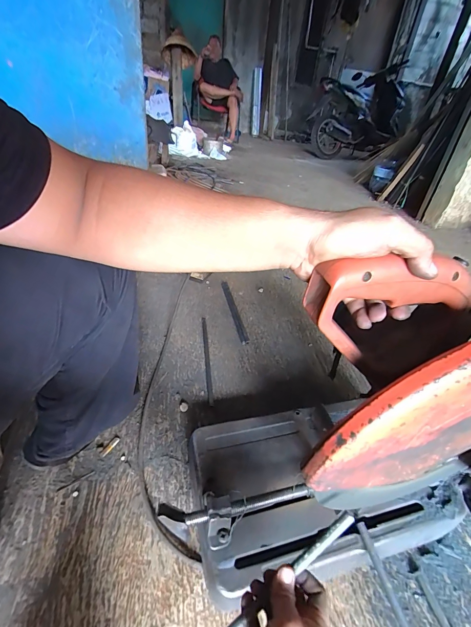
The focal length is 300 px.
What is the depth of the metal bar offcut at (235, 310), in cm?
96.4
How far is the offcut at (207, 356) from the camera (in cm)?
81.0
